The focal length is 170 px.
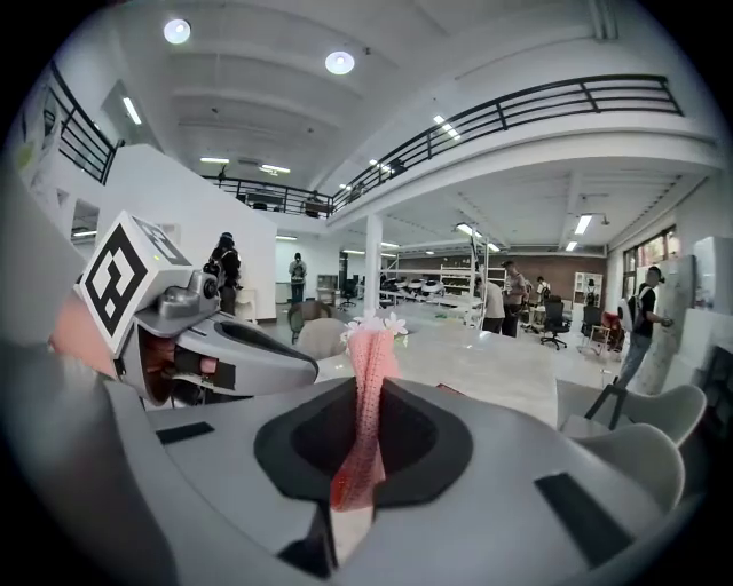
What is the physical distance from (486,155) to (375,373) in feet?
8.889

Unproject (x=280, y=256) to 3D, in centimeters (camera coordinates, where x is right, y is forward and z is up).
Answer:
(-269.4, 482.3, 104.5)

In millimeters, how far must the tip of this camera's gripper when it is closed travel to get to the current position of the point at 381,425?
36

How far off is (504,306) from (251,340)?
3627mm

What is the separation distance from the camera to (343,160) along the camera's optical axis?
3.809 meters

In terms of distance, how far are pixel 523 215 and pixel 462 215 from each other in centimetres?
140.7

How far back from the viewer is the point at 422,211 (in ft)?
11.970

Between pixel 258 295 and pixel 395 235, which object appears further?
pixel 395 235

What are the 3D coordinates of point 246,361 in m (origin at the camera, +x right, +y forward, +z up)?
(-0.078, 0.092, -0.045)

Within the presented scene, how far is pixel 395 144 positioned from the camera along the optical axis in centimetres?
305.0

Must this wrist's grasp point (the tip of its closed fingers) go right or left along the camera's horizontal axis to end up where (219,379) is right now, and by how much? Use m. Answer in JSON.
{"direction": "left", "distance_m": 0.088}

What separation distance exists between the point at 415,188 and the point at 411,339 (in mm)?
2629

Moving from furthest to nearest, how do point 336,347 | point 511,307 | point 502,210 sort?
point 502,210
point 511,307
point 336,347

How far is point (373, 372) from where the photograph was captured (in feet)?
0.311

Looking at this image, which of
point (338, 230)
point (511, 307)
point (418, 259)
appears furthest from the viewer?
point (418, 259)

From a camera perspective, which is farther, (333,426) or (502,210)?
(502,210)

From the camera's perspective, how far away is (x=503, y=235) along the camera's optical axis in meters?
4.243

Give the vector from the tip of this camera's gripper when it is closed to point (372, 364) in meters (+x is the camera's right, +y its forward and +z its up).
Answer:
(0.009, -0.010, 0.010)

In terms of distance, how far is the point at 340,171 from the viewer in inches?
163.13

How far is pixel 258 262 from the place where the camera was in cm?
295.9

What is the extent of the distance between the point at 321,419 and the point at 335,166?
5.352 meters

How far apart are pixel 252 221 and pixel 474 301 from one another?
13.124 ft

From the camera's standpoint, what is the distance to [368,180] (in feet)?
12.637

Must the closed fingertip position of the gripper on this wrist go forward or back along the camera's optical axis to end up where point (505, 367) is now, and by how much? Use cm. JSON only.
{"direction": "forward", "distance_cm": 40.2}

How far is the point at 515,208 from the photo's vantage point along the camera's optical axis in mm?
2683

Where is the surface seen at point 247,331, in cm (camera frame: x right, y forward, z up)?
(-11.2, 13.8, -3.7)

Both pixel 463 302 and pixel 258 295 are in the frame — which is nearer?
pixel 463 302
